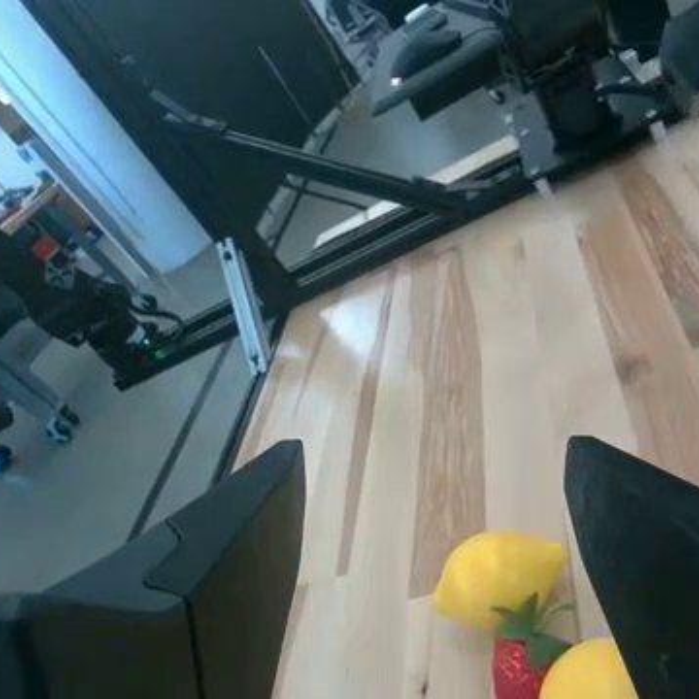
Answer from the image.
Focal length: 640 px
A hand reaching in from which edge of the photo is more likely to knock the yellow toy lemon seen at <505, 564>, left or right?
right
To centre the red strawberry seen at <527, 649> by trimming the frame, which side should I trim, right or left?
left
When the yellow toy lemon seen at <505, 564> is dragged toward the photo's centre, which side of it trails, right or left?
right
